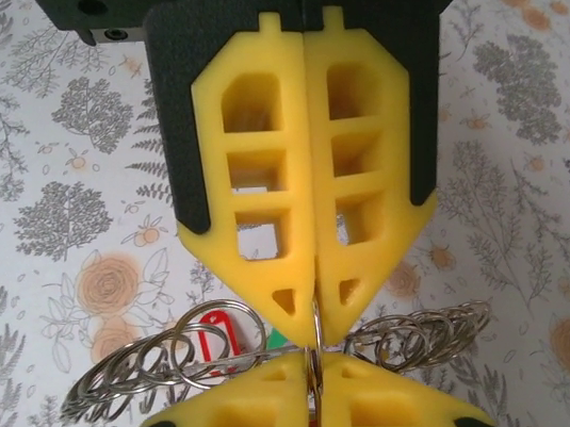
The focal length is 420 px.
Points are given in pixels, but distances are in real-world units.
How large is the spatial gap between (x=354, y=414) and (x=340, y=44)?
64 mm

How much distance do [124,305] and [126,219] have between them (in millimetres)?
61

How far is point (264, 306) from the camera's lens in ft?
0.270

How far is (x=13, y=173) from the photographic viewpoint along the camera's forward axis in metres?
0.310

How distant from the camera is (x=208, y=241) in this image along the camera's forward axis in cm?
7.8

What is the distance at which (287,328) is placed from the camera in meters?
0.084

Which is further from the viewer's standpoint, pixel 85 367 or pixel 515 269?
pixel 515 269

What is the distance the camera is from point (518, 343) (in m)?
0.291

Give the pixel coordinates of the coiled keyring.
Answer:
(145, 370)

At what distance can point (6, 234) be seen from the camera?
293 mm

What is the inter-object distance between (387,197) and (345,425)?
4.2 centimetres

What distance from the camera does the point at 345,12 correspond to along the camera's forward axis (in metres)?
0.072

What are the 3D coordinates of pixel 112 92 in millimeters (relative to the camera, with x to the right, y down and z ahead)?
(-140, -99, 344)

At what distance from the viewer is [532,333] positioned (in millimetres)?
295

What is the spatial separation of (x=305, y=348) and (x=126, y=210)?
0.251 m

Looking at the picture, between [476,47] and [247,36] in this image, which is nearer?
[247,36]

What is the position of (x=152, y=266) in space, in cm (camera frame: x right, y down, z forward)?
(-9.1, 3.7, 29.3)

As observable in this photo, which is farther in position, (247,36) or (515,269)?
(515,269)
